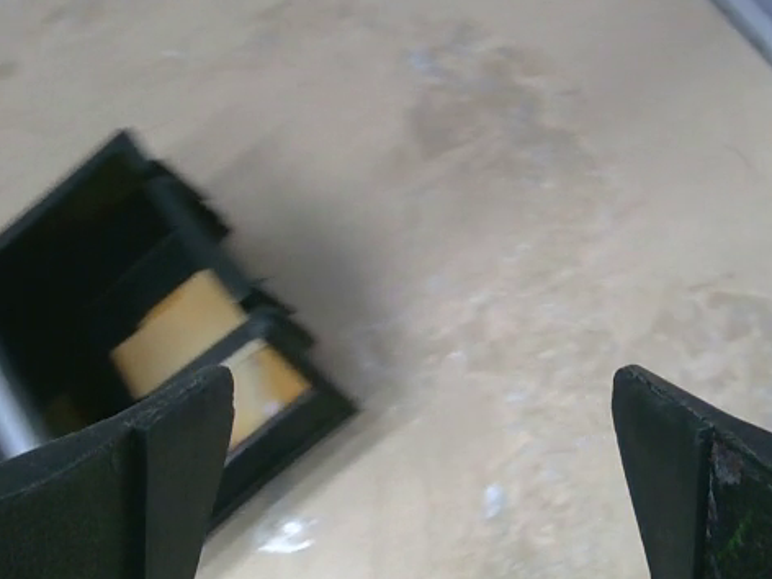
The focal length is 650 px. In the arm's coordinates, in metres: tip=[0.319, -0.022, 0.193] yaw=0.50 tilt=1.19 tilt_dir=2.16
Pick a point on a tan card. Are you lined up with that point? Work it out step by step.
Tan card: at (187, 329)
Where the gripper would land if lowered straight down: (504, 446)
Offset right in the picture ≈ -0.175 m
Offset up in the picture ≈ 0.067 m
Picture right, in the arm's axes = (cos(yaw), sin(yaw)) = (cos(0.50), sin(0.50)) = (0.878, 0.479)
Picture up, in the arm's axes = (-sin(yaw), cos(yaw)) = (-0.479, 0.878)
Move = offset right × picture right + offset up × picture up = -0.175 × (0.878, 0.479) + 0.067 × (-0.479, 0.878) = (-0.186, -0.025) m
Goal = tip + move = (0.319, -0.022) + (-0.186, -0.025) = (0.133, -0.047) m
Length of the move = √((-0.186)² + (-0.025)²) = 0.188 m
Lined up (within 0.02 m)? 0.188 ≥ 0.02, so no
